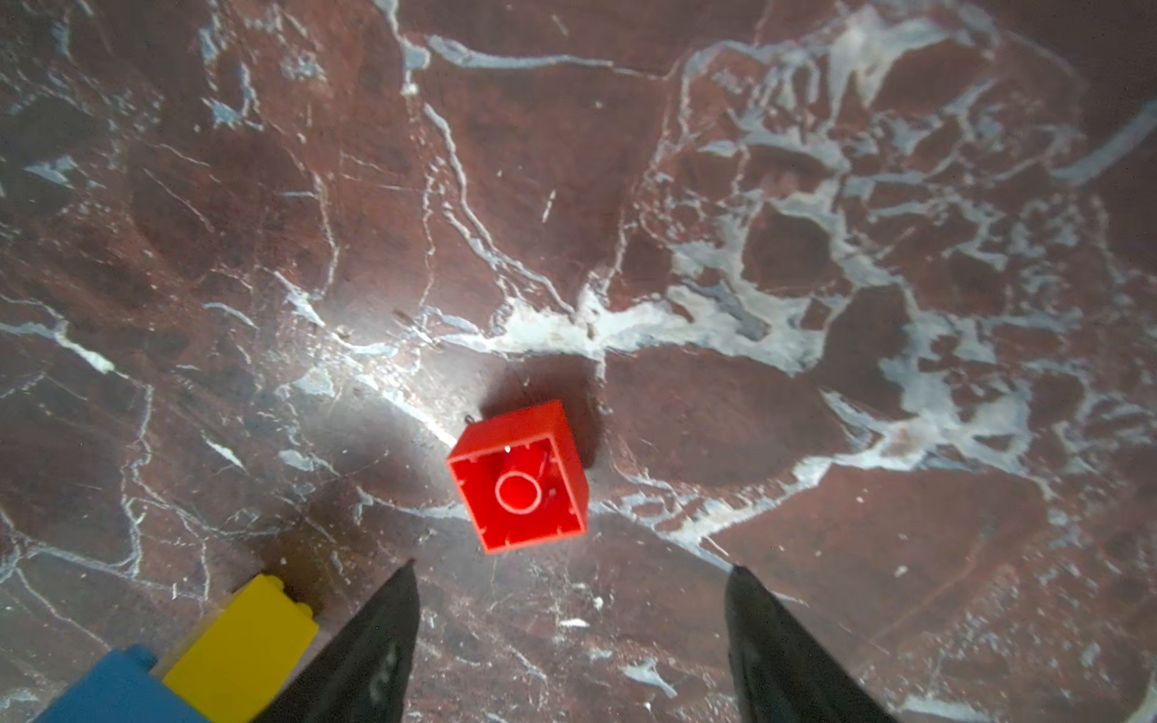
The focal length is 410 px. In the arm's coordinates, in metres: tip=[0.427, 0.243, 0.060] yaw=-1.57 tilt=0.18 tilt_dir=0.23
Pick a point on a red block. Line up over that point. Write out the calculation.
Red block: at (516, 468)
Where the gripper would land: (575, 520)
Gap right in the picture ~ -0.017 m
Gap up in the picture ~ 0.015 m
Picture right, in the arm's axes = (cos(yaw), sin(yaw)) = (cos(-1.57), sin(-1.57)) = (0.001, -1.000)
Picture up, in the arm's axes = (-sin(yaw), cos(yaw)) = (1.000, 0.001)
Move = gap right * picture right + gap up * picture up = -0.017 * (0.001, -1.000) + 0.015 * (1.000, 0.001) = (0.015, 0.017) m
New position = tip + move = (0.427, 0.243) + (0.015, 0.017) = (0.442, 0.260) m
Length of the move = sqrt(0.015**2 + 0.017**2) = 0.023 m
Lined up already (within 0.02 m)? 0.023 >= 0.02, so no
